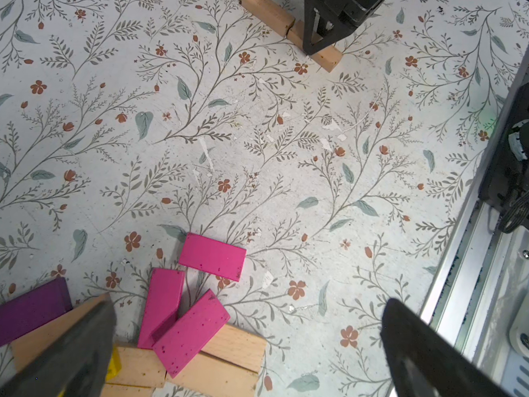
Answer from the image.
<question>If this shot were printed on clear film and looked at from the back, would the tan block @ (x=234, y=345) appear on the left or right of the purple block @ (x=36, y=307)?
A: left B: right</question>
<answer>A</answer>
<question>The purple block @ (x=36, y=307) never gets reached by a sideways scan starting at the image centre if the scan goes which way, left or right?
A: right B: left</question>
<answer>A</answer>
